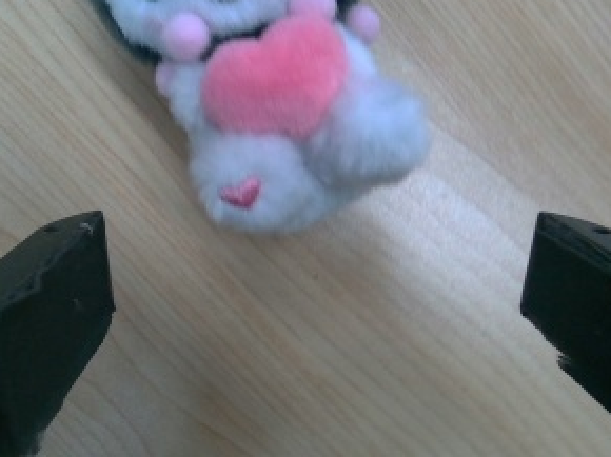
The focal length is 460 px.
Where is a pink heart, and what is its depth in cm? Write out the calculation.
Location: (274, 78)
Opposite edges: (209, 66), (341, 80)
Span in pixels = sqrt((341 - 209)**2 + (80 - 66)**2) = 133 px
Real span ~ 2.7 cm
Depth = focal length * real span / span in pixels = 460 * 2.7 / 133 = 9.3 cm
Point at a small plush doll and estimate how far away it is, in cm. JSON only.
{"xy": [249, 24], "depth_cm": 10.0}
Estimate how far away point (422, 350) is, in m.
0.143
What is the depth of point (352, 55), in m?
0.099
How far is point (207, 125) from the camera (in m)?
0.097
